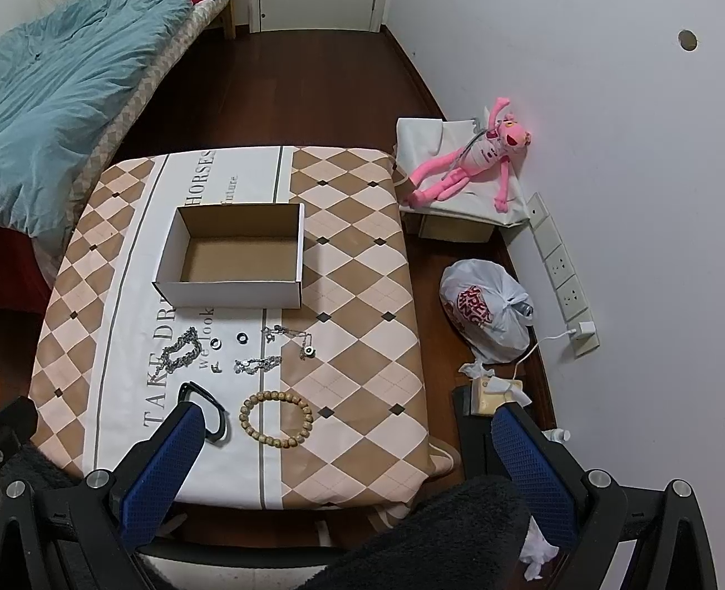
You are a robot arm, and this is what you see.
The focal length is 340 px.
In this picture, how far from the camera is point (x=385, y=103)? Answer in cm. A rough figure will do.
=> 147 centimetres.
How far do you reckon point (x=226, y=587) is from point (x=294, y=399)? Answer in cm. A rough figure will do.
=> approx 26 centimetres
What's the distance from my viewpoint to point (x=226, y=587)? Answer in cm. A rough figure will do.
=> The camera is 27 centimetres from point (x=226, y=587).
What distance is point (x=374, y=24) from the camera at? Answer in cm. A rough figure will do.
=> About 192 centimetres from the camera.
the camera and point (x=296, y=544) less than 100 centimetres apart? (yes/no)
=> yes
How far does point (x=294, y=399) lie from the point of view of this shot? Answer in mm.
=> I'd estimate 374 millimetres.
